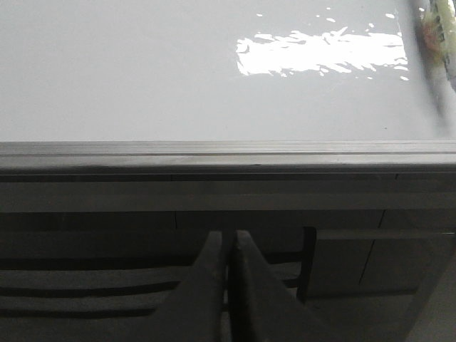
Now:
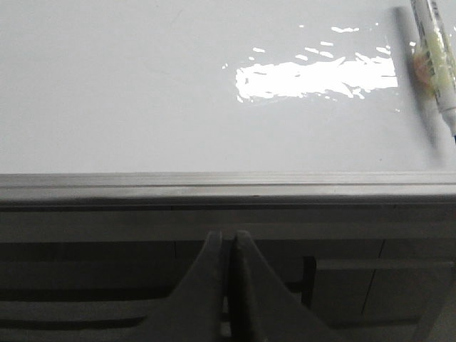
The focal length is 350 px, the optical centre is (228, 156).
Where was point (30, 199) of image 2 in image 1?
[28, 167]
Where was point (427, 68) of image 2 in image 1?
[437, 33]
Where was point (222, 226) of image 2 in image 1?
[223, 195]
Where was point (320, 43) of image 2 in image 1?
[326, 6]
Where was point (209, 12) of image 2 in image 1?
out of view
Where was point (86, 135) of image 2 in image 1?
[83, 102]
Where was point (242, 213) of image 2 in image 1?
[243, 182]
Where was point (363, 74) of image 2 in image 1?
[369, 39]
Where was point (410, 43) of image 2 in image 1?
[419, 8]
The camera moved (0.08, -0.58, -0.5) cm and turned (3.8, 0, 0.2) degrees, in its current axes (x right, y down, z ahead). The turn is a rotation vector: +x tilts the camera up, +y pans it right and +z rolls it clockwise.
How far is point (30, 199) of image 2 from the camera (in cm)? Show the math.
In image 1: (28, 167)
Lens distortion: small
Without the rotation = (28, 167) rotated by (-3.8, 0, -0.2) degrees = (27, 191)
Disparity in y = 191 − 199 = -8 px, too small to triangulate
Estimated depth ≈ 24.9 cm
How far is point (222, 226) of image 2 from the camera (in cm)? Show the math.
In image 1: (223, 195)
Lens distortion: small
Without the rotation = (223, 195) rotated by (-3.8, 0, -0.2) degrees = (223, 219)
Disparity in y = 219 − 226 = -7 px, too small to triangulate
Estimated depth ≈ 26.5 cm
